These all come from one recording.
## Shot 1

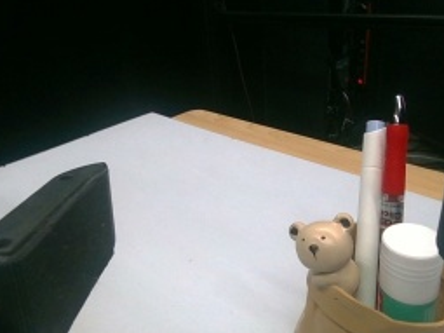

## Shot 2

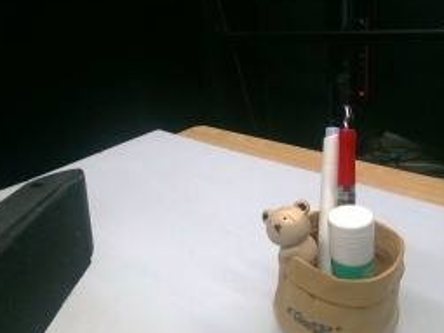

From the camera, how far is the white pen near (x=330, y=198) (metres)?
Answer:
0.264
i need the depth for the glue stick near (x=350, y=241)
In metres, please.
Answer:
0.211
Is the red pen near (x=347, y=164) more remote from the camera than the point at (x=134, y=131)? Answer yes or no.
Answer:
no
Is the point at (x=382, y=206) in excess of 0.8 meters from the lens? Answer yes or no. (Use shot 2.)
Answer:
no
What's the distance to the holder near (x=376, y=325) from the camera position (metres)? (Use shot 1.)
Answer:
0.170
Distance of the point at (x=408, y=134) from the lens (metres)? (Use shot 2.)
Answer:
1.977
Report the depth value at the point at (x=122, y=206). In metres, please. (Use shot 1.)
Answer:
0.411
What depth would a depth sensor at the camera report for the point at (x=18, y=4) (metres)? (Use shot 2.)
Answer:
1.086
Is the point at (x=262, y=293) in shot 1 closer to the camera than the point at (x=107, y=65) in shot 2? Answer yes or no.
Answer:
yes
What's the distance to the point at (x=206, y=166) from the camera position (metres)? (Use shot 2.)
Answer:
0.566
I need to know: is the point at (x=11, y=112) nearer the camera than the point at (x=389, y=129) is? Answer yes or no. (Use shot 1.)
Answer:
no
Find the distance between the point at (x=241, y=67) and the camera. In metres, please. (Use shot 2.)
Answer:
1.608
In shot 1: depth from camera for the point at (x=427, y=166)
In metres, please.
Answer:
1.793
